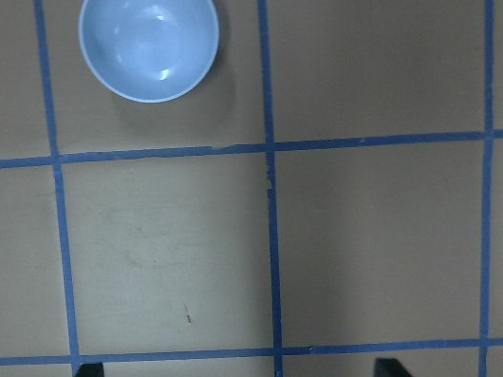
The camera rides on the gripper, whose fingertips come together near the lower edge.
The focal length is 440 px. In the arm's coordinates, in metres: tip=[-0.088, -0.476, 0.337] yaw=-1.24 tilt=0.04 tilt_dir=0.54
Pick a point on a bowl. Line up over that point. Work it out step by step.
Bowl: at (147, 34)
Going straight down, the gripper lands at: (217, 239)
Error right in the image ≈ -0.072 m
Error up in the image ≈ 0.225 m
Image right, in the arm's axes = (cos(yaw), sin(yaw)) = (cos(-1.24), sin(-1.24)) = (0.325, -0.946)
Image up, in the arm's axes = (-sin(yaw), cos(yaw)) = (0.946, 0.325)
Move = error right × image right + error up × image up = -0.072 × (0.325, -0.946) + 0.225 × (0.946, 0.325) = (0.189, 0.141) m
Goal = tip + move = (-0.088, -0.476) + (0.189, 0.141) = (0.101, -0.335) m
Length of the move = √(0.189² + 0.141²) = 0.236 m
Already lined up (within 0.02 m)? 0.236 ≥ 0.02, so no
